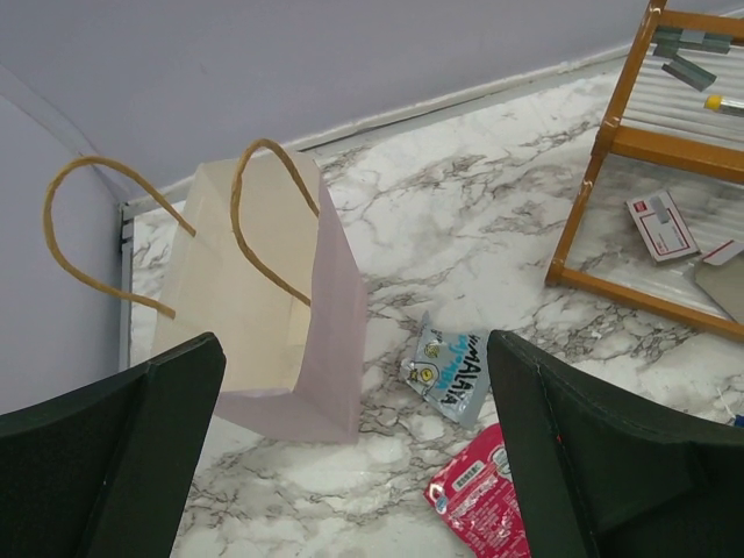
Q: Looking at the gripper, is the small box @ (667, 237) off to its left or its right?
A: Right
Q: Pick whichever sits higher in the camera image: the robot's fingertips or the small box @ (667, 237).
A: The small box @ (667, 237)
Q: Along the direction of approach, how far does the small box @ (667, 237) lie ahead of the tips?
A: ~21.5 cm
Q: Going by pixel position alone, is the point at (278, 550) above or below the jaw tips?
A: Below
